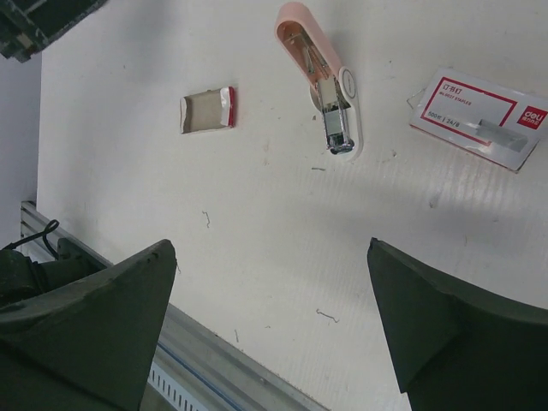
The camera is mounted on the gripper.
Prompt: does the gripper need to shift left to line up with the red-and-white box at (x=495, y=122)
Reply YES or NO.
Response: NO

Prompt: Determine the axial distance between the fingertips and the red-and-white box at (x=495, y=122). Measure in centimetres.
Response: 7.5

